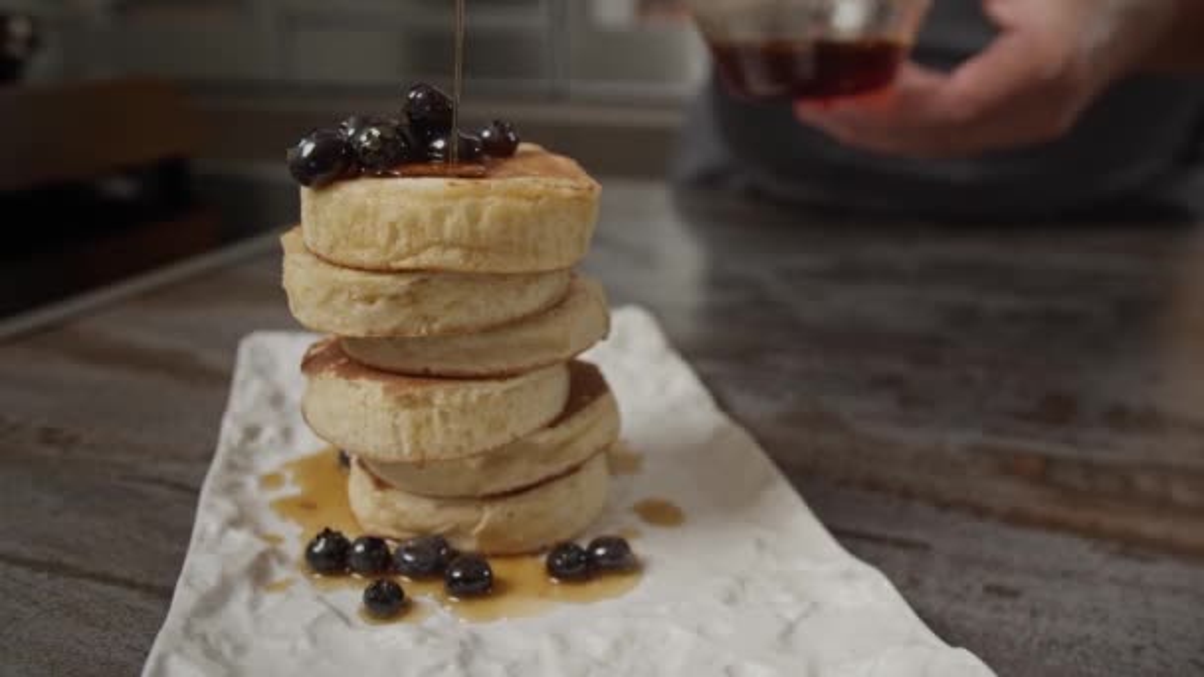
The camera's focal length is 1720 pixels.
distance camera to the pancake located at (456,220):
20.1 in
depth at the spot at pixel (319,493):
22.9 in
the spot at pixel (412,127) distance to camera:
21.1 in
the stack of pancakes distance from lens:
21.0 in
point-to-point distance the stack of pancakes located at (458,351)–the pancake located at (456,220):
1.8 in
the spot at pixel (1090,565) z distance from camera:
21.3 in
